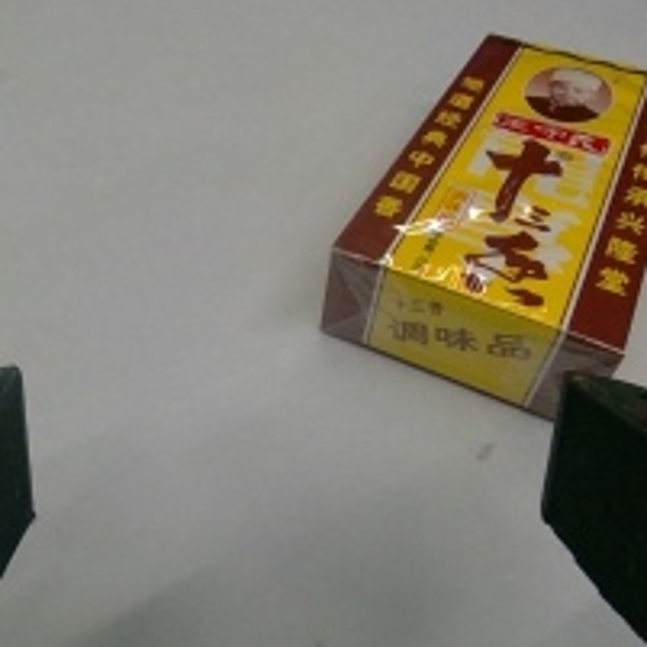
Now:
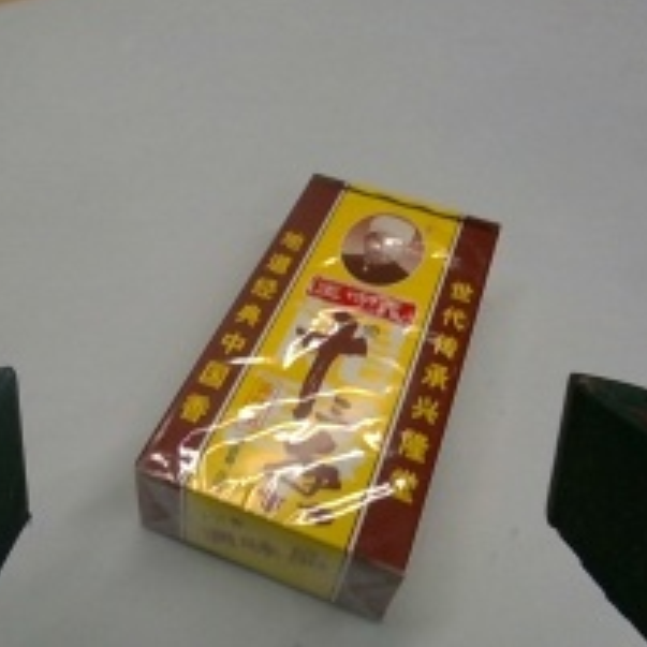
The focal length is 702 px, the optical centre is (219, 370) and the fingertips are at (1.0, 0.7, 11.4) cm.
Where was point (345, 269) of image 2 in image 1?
[531, 108]
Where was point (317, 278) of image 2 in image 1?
[502, 113]
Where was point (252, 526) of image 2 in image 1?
[453, 308]
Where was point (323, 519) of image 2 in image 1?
[532, 302]
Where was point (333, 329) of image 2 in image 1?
[523, 153]
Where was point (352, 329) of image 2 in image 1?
[544, 154]
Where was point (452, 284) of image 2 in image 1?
[646, 125]
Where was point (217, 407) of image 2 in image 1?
[410, 207]
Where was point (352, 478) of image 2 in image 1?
[559, 270]
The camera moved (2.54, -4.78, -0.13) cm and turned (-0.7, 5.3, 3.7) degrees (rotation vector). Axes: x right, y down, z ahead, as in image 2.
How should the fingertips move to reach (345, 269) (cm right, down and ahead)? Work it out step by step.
In image 1: (531, 108)
Lens distortion: small
Corrected for the turn = (531, 108) rotated by (0.7, -5.3, -3.7) degrees = (440, 90)
Parallax in y = 90 − 269 = -179 px
Pixels from centre = 90 − 370 = -280 px
Depth = (focal length × move down − pixels from centre × move ahead) ÷ parallax = (702 × (-4.78) − (-280) × (-0.13)) ÷ (-179) = (-3355.56 − 36.4) ÷ (-179) = -3391.96 ÷ (-179) = 18.9 cm
Right of the camera = (x − centre x) × depth ÷ focal length = (345 − 219) × 18.9 ÷ 702 = 3.4 cm
Down from the camera = (y − centre y) × depth ÷ focal length = (269 − 370) × 18.9 ÷ 702 = -2.7 cm
Offset = (right, down, depth) − fingertips = (3.4, -2.7, 18.9) − (1.0, 0.7, 11.4) = (2.4, -3.4, 7.5) cm
Between the fingers? no
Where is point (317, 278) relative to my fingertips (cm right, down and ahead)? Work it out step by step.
In image 1: (502, 113)
Lens distortion: small
Corrected for the turn = (502, 113) rotated by (0.7, -5.3, -3.7) degrees = (413, 96)
Parallax in y = 96 − 278 = -182 px
Pixels from centre = 96 − 370 = -274 px
Depth = (focal length × move down − pixels from centre × move ahead) ÷ parallax = (702 × (-4.78) − (-274) × (-0.13)) ÷ (-182) = (-3355.56 − 35.62) ÷ (-182) = -3391.18 ÷ (-182) = 18.6 cm
Right of the camera = (x − centre x) × depth ÷ focal length = (317 − 219) × 18.6 ÷ 702 = 2.6 cm
Down from the camera = (y − centre y) × depth ÷ focal length = (278 − 370) × 18.6 ÷ 702 = -2.4 cm
Offset = (right, down, depth) − fingertips = (2.6, -2.4, 18.6) − (1.0, 0.7, 11.4) = (1.6, -3.1, 7.2) cm
Between the fingers? no
